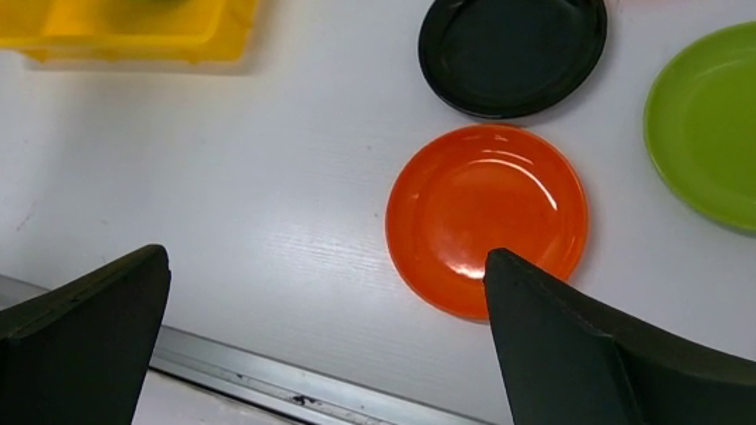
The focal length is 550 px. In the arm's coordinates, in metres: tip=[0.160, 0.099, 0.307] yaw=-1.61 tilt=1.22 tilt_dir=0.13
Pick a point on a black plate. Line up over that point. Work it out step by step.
Black plate: pixel (516, 33)
Spot straight below the gripper: (503, 328)
Offset right in the image ≈ 0.031 m
Offset up in the image ≈ 0.240 m
Image right, in the arm's axes = (cos(yaw), sin(yaw)) = (cos(-1.61), sin(-1.61)) = (-0.039, -0.999)
Image up, in the arm's axes = (-sin(yaw), cos(yaw)) = (0.999, -0.039)
Move = offset right × image right + offset up × image up = 0.031 × (-0.039, -0.999) + 0.240 × (0.999, -0.039) = (0.239, -0.040) m
Target = tip + move = (0.160, 0.099) + (0.239, -0.040) = (0.399, 0.059) m
Distance to move = √(0.239² + (-0.040)²) = 0.242 m
Lined up before the move (within 0.02 m)? 0.242 ≥ 0.02, so no
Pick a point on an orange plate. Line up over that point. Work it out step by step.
Orange plate: pixel (488, 187)
Spot straight below the gripper: (503, 328)
Offset right in the image ≈ -0.002 m
Offset up in the image ≈ 0.108 m
Image right, in the arm's axes = (cos(yaw), sin(yaw)) = (cos(-1.61), sin(-1.61)) = (-0.039, -0.999)
Image up, in the arm's axes = (-sin(yaw), cos(yaw)) = (0.999, -0.039)
Move = offset right × image right + offset up × image up = -0.002 × (-0.039, -0.999) + 0.108 × (0.999, -0.039) = (0.108, -0.002) m
Target = tip + move = (0.160, 0.099) + (0.108, -0.002) = (0.268, 0.097) m
Distance to move = √(0.108² + (-0.002)²) = 0.108 m
Lined up before the move (within 0.02 m)? 0.108 ≥ 0.02, so no
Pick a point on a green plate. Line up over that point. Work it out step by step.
Green plate: pixel (715, 100)
Spot straight below the gripper: (503, 328)
Offset right in the image ≈ 0.161 m
Offset up in the image ≈ 0.153 m
Image right, in the arm's axes = (cos(yaw), sin(yaw)) = (cos(-1.61), sin(-1.61)) = (-0.039, -0.999)
Image up, in the arm's axes = (-sin(yaw), cos(yaw)) = (0.999, -0.039)
Move = offset right × image right + offset up × image up = 0.161 × (-0.039, -0.999) + 0.153 × (0.999, -0.039) = (0.147, -0.167) m
Target = tip + move = (0.160, 0.099) + (0.147, -0.167) = (0.307, -0.068) m
Distance to move = √(0.147² + (-0.167)²) = 0.222 m
Lined up before the move (within 0.02 m)? 0.222 ≥ 0.02, so no
